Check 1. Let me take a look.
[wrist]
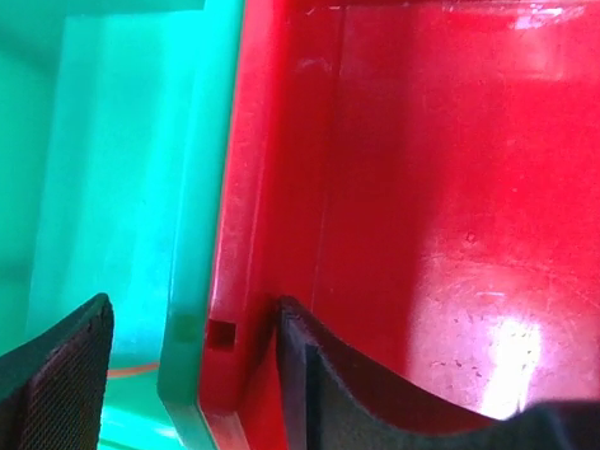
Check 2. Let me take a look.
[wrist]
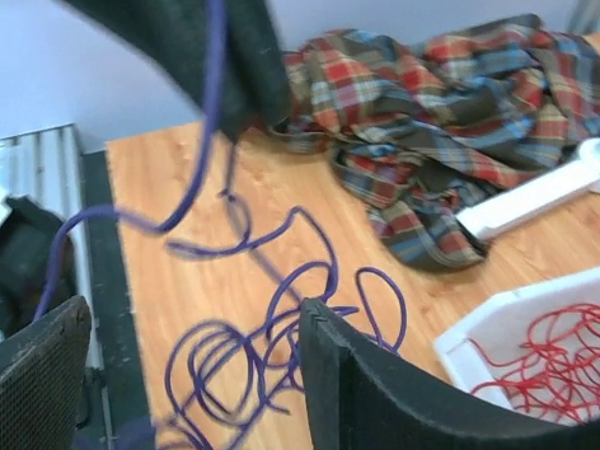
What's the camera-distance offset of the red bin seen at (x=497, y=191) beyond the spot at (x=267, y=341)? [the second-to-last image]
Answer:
4.9 centimeters
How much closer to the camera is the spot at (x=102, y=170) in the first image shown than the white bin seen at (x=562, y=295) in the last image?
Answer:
22.7 centimeters
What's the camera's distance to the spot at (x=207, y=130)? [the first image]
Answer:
12.8 centimeters
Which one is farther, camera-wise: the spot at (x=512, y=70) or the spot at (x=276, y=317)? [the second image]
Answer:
the spot at (x=512, y=70)
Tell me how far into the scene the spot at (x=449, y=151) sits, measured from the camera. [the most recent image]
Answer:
56.2 centimeters
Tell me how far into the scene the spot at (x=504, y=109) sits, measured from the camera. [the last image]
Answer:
59.9 centimeters
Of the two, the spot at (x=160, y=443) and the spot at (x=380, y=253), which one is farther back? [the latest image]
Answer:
the spot at (x=380, y=253)
